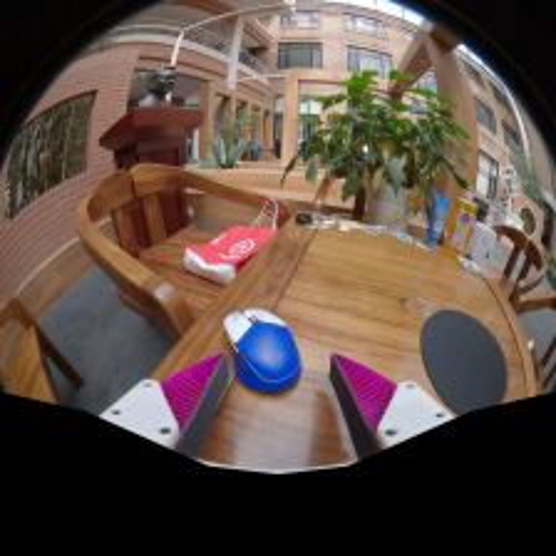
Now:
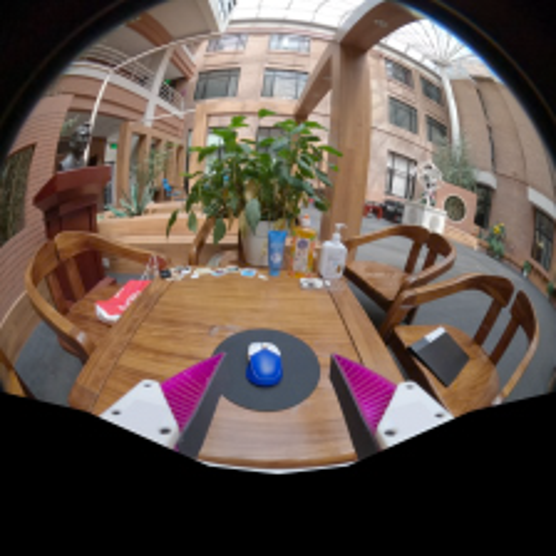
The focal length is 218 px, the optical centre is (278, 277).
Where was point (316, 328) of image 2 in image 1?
[491, 318]
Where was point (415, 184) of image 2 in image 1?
[497, 186]
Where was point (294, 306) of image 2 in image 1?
[466, 288]
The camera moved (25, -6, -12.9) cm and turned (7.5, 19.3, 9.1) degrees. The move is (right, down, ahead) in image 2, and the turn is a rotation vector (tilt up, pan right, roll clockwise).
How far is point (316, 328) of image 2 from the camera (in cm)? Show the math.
In image 1: (491, 318)
Lens distortion: too large to triangulate
Estimated depth ≈ 51.5 cm
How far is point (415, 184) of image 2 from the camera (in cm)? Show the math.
In image 1: (497, 186)
Lens distortion: too large to triangulate
Estimated depth ≈ 600.1 cm
